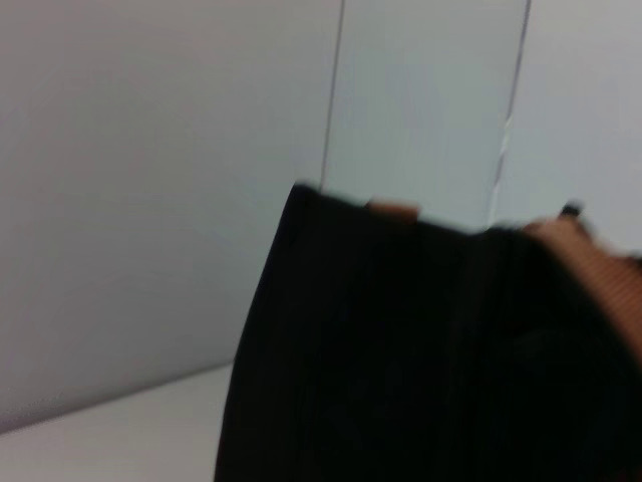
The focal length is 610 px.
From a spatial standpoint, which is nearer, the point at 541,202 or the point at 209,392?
the point at 209,392

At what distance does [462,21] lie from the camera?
28.98 inches

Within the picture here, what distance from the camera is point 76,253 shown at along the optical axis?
0.43 meters

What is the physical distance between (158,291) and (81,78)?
0.599ft

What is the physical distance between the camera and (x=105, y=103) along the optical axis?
1.371 feet

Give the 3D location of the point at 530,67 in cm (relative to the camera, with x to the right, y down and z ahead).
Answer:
(30.4, -24.8, 86.9)

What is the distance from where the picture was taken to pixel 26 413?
42.9cm

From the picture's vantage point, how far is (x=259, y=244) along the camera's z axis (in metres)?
0.58

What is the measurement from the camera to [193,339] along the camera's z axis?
1.803 ft

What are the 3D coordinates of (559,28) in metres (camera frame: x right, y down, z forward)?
(0.333, -0.293, 0.841)

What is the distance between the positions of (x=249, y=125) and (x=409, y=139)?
0.823ft

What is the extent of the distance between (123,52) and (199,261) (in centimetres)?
18.6

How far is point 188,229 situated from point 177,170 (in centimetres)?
5.3

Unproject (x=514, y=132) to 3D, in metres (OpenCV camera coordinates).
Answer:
(0.289, -0.162, 0.892)

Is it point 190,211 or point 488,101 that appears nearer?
point 190,211

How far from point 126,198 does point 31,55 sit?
0.12 metres

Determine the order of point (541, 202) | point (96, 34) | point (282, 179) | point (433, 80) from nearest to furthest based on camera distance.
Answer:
point (96, 34) < point (282, 179) < point (433, 80) < point (541, 202)

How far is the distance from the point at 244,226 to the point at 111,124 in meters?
0.17

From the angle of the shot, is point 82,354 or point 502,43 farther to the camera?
point 502,43

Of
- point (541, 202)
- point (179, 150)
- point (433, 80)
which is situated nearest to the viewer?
point (179, 150)

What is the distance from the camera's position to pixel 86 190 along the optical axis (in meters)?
0.42

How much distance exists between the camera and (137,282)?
0.48 metres

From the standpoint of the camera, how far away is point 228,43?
0.48 metres
